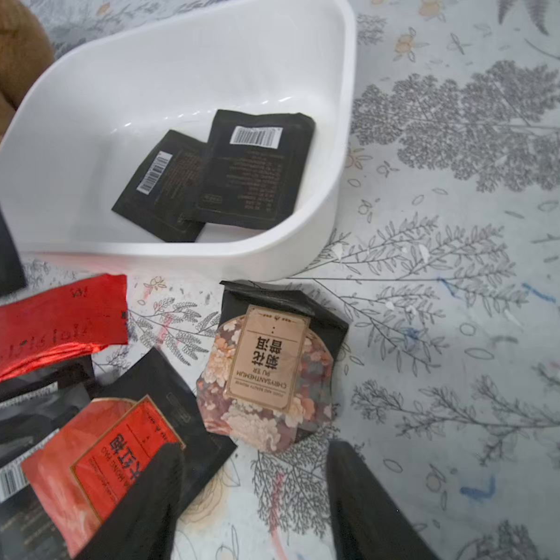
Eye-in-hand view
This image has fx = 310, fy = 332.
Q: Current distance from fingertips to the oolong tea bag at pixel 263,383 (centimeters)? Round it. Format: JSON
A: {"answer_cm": 7}
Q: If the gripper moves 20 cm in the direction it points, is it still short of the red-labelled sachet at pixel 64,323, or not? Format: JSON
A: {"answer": false}
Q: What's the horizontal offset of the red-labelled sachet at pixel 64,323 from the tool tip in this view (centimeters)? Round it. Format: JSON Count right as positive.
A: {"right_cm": -12}
